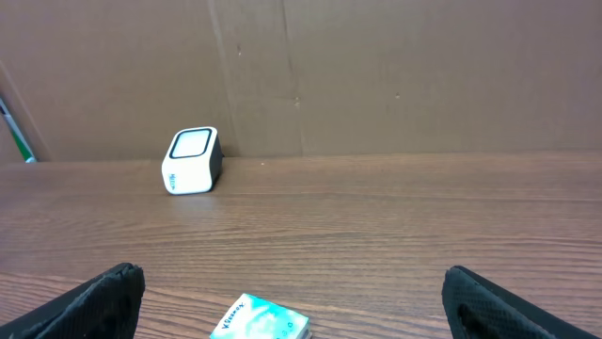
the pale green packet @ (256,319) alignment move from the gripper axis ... 3.7 centimetres to the left / 15.9 centimetres down.
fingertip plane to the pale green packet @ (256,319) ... 11.4 centimetres.
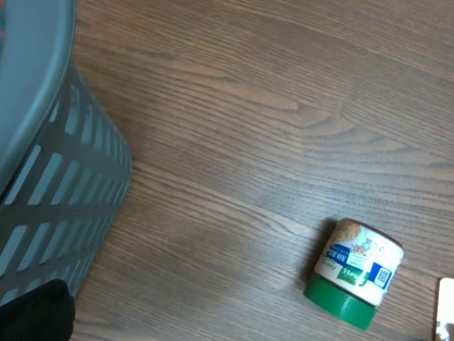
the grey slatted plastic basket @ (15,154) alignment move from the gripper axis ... 6.5 centimetres to the left / 3.5 centimetres up.
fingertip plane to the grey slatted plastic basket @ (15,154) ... 2.0 centimetres.
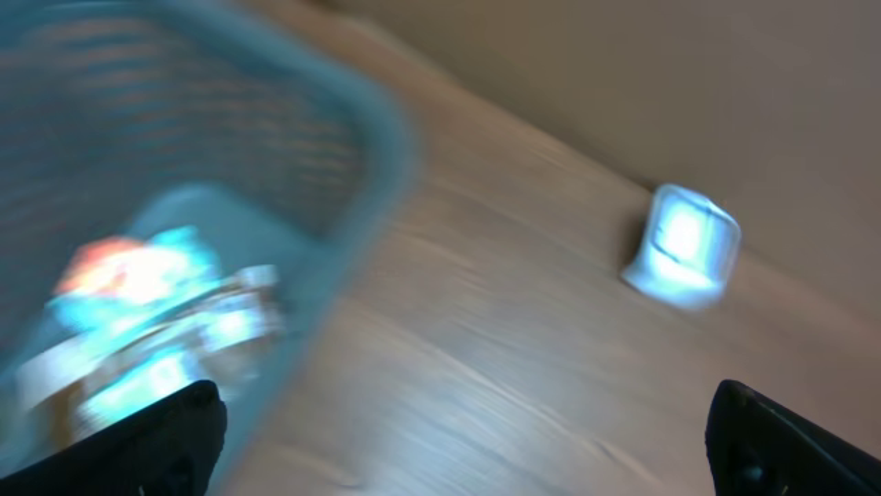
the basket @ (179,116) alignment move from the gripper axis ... 24.2 centimetres to the left / 0.2 centimetres up.
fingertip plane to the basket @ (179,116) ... 35.0 centimetres.
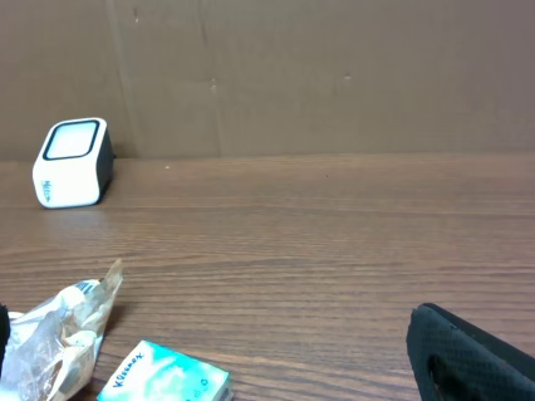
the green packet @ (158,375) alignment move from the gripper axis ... 3.7 centimetres to the left / 15.9 centimetres down.
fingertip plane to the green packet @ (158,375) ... 11.4 centimetres.
